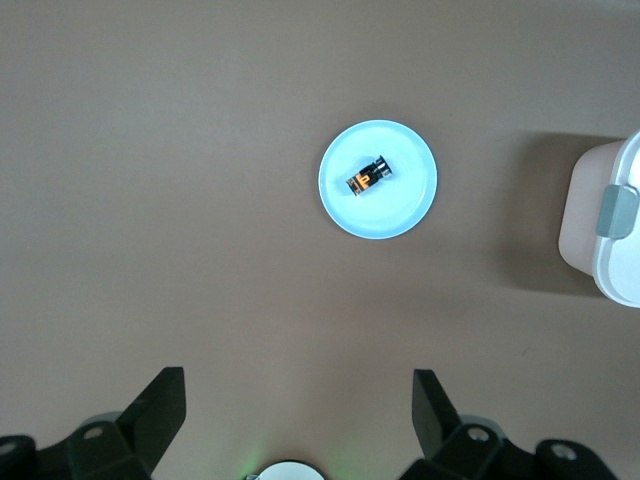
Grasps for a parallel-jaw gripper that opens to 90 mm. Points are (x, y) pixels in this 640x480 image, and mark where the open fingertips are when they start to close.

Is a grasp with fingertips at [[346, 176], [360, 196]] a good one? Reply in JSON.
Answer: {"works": true}

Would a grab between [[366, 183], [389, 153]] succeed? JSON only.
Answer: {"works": false, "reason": "finger_hits_object"}

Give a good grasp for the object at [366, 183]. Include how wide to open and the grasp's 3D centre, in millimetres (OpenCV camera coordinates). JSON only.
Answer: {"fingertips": [[359, 163], [376, 189]], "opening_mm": 49, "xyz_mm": [71, -107, 612]}

